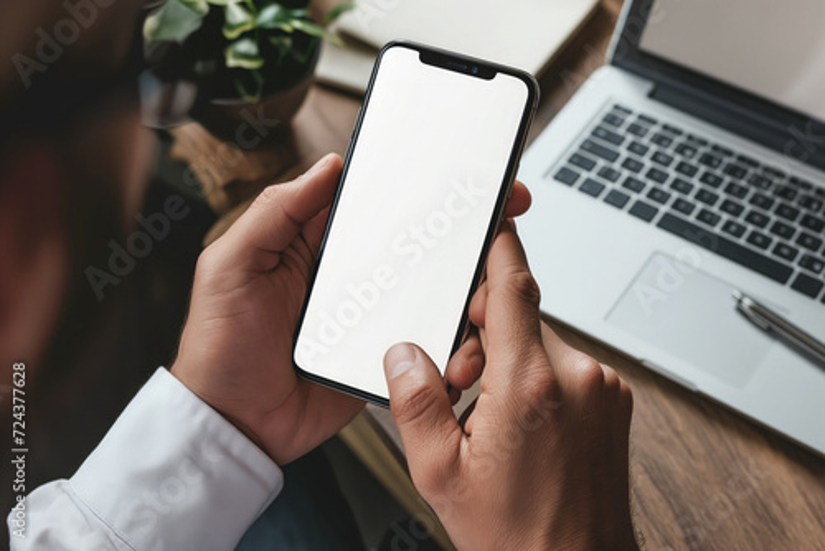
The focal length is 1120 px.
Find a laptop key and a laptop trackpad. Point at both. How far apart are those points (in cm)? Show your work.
Laptop key: at (726, 248), depth ≈ 77.4 cm
Laptop trackpad: at (692, 319), depth ≈ 73.9 cm
Gap in the image plane ≈ 5.8 cm
Depth gap = 77.4 − 73.9 = 3.5 cm
Total distance = √(gap in the image plane² + depth gap²) = √(5.8² + 3.5²) = 6.8 cm
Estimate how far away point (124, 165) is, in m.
0.99
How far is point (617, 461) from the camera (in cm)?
63.5
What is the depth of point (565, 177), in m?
0.80
